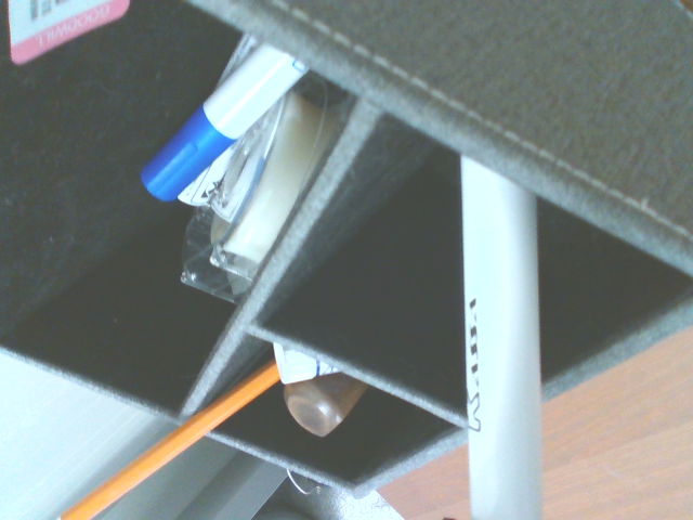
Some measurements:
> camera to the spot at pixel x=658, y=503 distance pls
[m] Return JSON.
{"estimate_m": 0.261}
